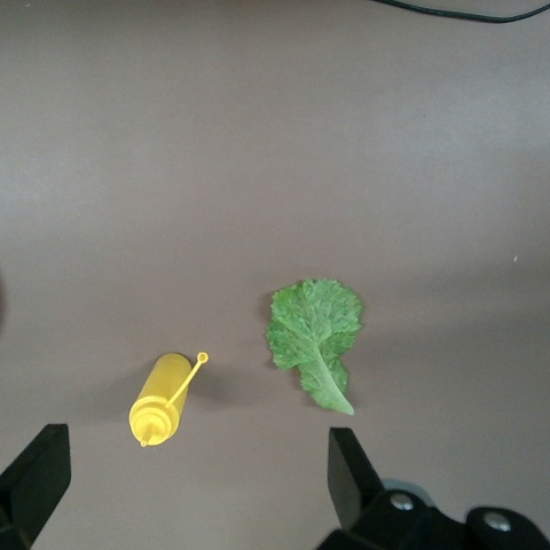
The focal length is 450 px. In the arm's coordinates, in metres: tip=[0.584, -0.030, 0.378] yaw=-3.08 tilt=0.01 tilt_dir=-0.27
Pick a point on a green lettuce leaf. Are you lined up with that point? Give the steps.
Green lettuce leaf: at (314, 327)
Spot straight below the gripper: (222, 290)
Gap right in the image ~ 0.110 m
Gap up in the image ~ -0.043 m
Image right, in the arm's axes = (cos(yaw), sin(yaw)) = (cos(-3.08), sin(-3.08)) = (-0.998, -0.062)
Image up, in the arm's axes = (-sin(yaw), cos(yaw)) = (0.062, -0.998)
Move = gap right * image right + gap up * image up = 0.110 * (-0.998, -0.062) + (-0.043) * (0.062, -0.998) = (-0.112, 0.036) m
Target = tip + move = (0.584, -0.030) + (-0.112, 0.036) = (0.472, 0.006) m
Distance to move = sqrt((-0.112)**2 + 0.036**2) = 0.118 m
Lined up (within 0.02 m)? 0.118 >= 0.02, so no
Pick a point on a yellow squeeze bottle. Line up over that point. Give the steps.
Yellow squeeze bottle: at (156, 411)
Spot straight below the gripper: (222, 290)
Gap right in the image ~ -0.060 m
Gap up in the image ~ -0.091 m
Image right, in the arm's axes = (cos(yaw), sin(yaw)) = (cos(-3.08), sin(-3.08)) = (-0.998, -0.062)
Image up, in the arm's axes = (-sin(yaw), cos(yaw)) = (0.062, -0.998)
Move = gap right * image right + gap up * image up = -0.060 * (-0.998, -0.062) + (-0.091) * (0.062, -0.998) = (0.054, 0.095) m
Target = tip + move = (0.584, -0.030) + (0.054, 0.095) = (0.638, 0.065) m
Distance to move = sqrt(0.054**2 + 0.095**2) = 0.109 m
Lined up before the move (within 0.02 m)? 0.109 >= 0.02, so no
